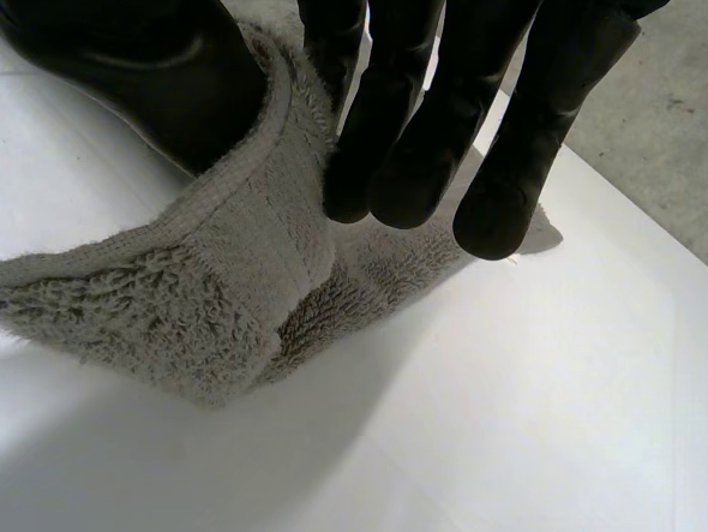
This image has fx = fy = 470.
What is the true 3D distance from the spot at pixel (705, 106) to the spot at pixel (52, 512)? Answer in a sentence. The straight-line distance between the spot at pixel (705, 106) and the spot at pixel (52, 512) is 66.0 cm.
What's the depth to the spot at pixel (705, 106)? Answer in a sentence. The spot at pixel (705, 106) has a depth from the camera of 52.4 cm.
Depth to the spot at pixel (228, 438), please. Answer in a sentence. The camera depth at the spot at pixel (228, 438) is 15.4 cm.
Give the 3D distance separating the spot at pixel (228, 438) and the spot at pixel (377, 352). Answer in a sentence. A straight line from the spot at pixel (228, 438) to the spot at pixel (377, 352) would be 7.6 cm long.
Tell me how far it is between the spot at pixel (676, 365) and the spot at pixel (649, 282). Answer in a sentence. The distance separating the spot at pixel (676, 365) and the spot at pixel (649, 282) is roughly 10.5 cm.
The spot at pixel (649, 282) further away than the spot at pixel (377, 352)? Yes
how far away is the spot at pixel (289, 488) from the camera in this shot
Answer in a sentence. From the viewpoint of this photo, the spot at pixel (289, 488) is 15.3 cm away.
